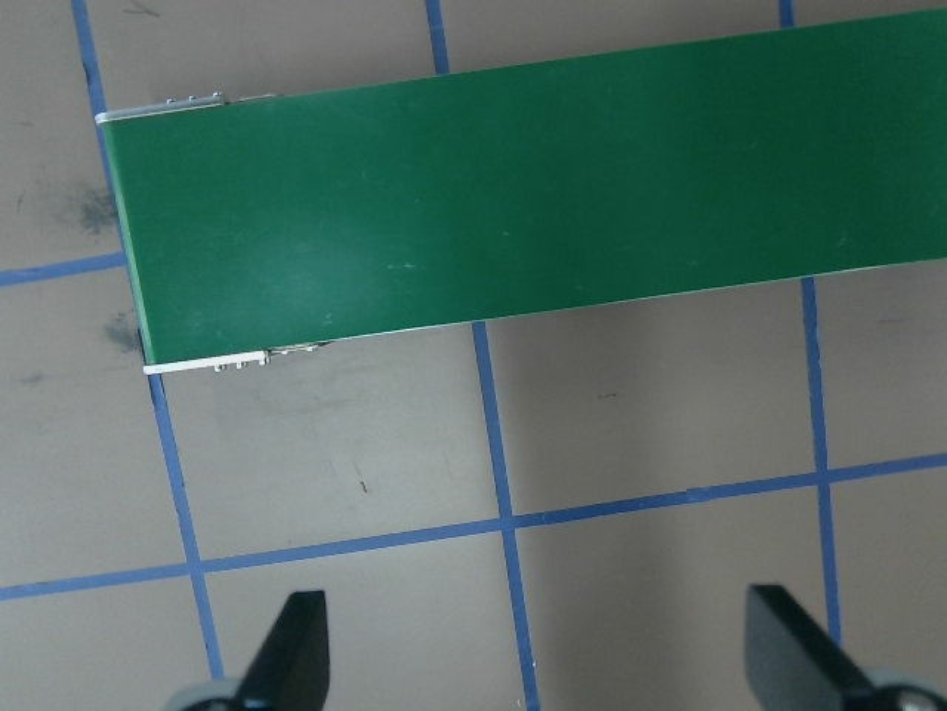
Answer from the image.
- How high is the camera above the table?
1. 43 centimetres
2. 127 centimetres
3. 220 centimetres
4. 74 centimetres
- 1
